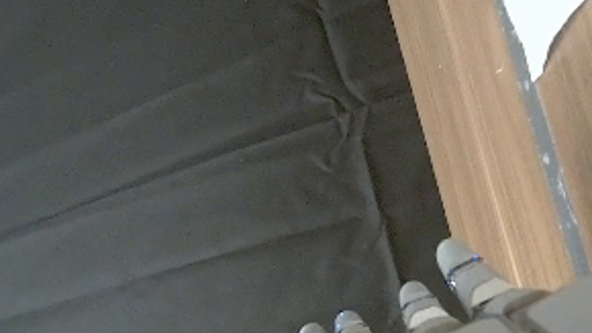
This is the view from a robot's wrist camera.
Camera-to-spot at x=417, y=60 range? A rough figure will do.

~0.45 m

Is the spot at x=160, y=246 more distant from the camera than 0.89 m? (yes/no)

No

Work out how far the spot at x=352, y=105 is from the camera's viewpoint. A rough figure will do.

~0.51 m

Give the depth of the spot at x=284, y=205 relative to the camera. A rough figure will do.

~0.50 m

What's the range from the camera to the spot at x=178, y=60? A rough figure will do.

~0.56 m

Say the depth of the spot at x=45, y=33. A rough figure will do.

~0.60 m

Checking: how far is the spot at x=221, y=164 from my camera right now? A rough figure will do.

~0.52 m

